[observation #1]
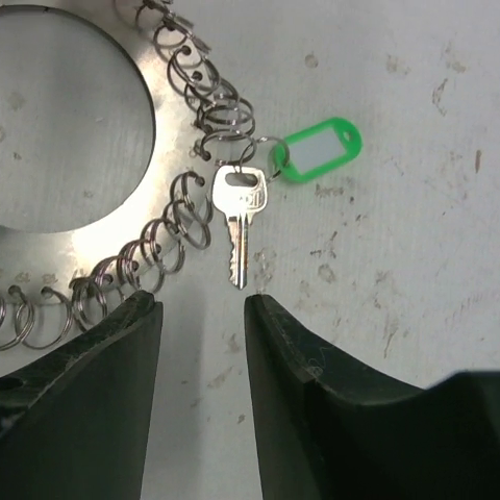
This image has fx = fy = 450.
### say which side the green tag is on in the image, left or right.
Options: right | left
right

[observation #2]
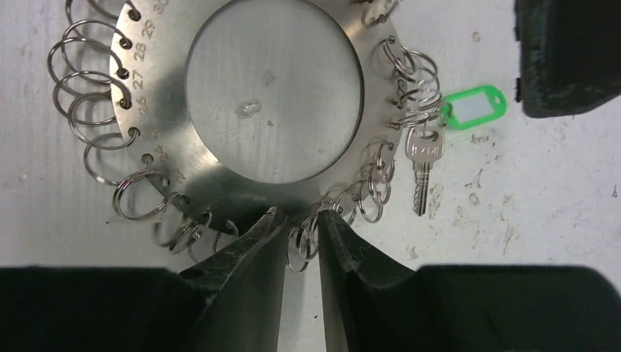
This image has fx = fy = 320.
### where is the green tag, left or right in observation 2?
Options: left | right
right

